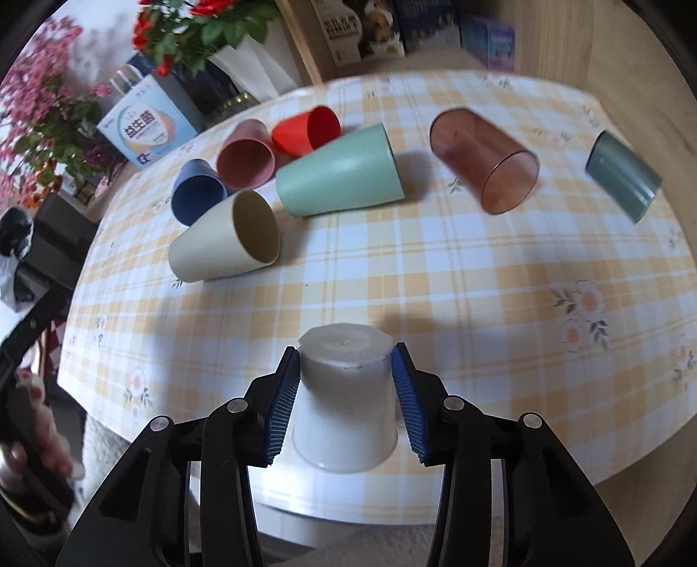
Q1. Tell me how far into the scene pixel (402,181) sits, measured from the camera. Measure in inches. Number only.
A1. 10.0

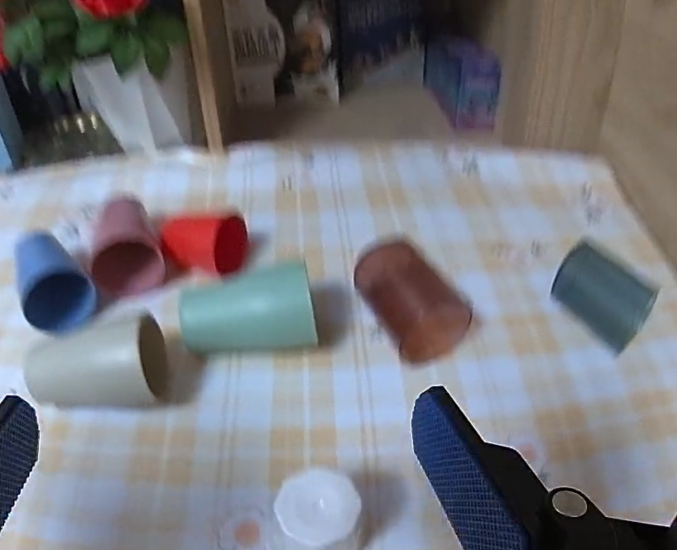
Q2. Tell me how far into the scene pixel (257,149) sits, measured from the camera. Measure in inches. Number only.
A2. 25.4

